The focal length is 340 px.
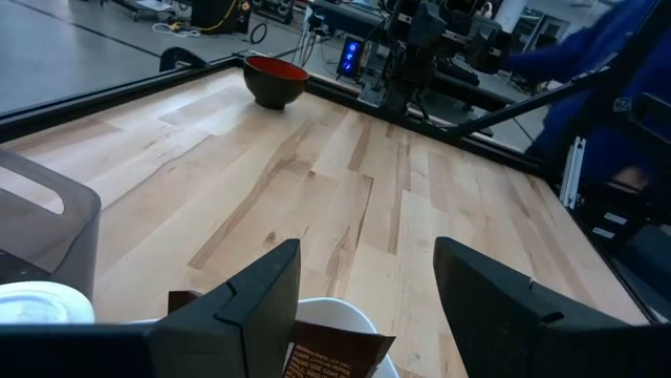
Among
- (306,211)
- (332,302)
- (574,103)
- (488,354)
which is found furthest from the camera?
(574,103)

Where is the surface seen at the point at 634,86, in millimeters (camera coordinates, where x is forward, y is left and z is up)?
(631, -557, 198)

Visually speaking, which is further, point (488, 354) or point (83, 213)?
point (83, 213)

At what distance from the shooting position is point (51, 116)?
372 millimetres

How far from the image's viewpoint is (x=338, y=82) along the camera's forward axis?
825mm

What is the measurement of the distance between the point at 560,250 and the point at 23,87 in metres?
2.98

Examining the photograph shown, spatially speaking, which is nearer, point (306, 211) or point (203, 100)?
point (306, 211)

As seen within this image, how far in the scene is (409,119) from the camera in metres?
0.73

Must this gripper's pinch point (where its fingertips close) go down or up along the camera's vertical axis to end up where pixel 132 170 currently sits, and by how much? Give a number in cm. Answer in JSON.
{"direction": "up", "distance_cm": 4.2}

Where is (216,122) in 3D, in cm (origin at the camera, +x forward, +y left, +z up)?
(49.8, 17.9, 10.3)

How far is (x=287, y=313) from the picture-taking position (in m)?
0.09

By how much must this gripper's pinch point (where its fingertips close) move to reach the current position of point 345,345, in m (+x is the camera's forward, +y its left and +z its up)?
(0.010, 0.008, -0.035)

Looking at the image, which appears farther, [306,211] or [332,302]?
[306,211]

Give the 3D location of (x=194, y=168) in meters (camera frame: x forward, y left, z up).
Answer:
(0.387, 0.165, 0.027)

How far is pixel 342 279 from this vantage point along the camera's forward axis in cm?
31.3

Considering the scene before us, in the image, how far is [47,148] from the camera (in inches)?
13.41

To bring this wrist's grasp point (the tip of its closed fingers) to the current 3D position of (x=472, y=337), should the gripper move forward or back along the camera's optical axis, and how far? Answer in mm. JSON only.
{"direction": "back", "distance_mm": 27}

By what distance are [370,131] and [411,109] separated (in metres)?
0.18

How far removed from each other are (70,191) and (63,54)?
11.355ft

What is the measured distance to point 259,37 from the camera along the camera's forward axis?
191.52 inches

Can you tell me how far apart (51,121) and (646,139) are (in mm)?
933

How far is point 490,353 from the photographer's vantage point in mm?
75

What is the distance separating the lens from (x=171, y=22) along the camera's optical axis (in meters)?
4.37

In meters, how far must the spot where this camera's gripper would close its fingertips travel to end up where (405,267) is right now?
0.26

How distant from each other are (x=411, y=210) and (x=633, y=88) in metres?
0.54

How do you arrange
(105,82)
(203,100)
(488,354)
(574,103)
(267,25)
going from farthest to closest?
(267,25) → (105,82) → (574,103) → (203,100) → (488,354)

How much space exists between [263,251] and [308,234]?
0.182 ft
